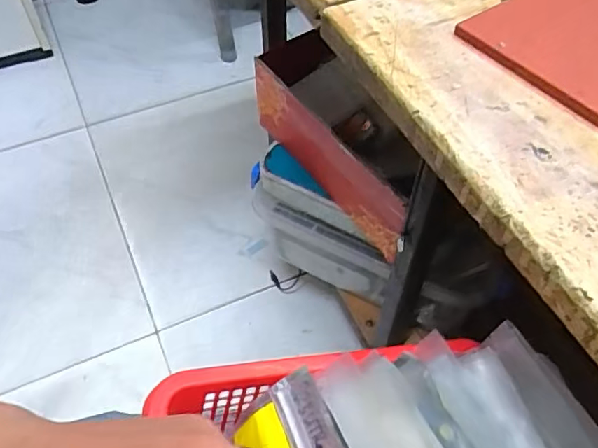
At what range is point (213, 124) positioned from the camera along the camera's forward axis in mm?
1327

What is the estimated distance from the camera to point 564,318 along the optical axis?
21.8cm

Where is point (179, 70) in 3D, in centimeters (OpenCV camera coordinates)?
(-34.2, -44.0, 157.2)

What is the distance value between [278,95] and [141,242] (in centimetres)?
57.8

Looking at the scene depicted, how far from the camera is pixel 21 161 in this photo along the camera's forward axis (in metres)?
1.31

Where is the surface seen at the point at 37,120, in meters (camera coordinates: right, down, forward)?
(-0.641, -0.255, 1.346)

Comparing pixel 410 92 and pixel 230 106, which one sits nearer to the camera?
pixel 410 92

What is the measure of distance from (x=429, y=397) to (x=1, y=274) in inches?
42.82

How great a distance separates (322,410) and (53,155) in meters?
1.25

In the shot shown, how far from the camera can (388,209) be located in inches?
23.68

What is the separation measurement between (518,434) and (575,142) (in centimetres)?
14.3

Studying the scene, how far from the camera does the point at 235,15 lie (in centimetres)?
151.2

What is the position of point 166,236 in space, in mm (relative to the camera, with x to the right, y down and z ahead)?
(-280, 27, 1159)

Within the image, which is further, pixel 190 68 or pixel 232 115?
pixel 190 68

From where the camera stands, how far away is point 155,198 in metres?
1.23

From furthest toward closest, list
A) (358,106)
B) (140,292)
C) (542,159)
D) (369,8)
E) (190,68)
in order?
1. (190,68)
2. (140,292)
3. (358,106)
4. (369,8)
5. (542,159)

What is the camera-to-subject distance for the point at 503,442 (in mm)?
261

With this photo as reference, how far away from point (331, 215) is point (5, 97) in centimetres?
108.1

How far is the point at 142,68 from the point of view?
1.62 metres

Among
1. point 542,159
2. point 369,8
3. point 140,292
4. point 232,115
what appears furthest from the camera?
point 232,115

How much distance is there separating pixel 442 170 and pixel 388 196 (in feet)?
1.06

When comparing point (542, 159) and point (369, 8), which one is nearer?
point (542, 159)

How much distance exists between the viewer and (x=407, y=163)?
65.5 cm
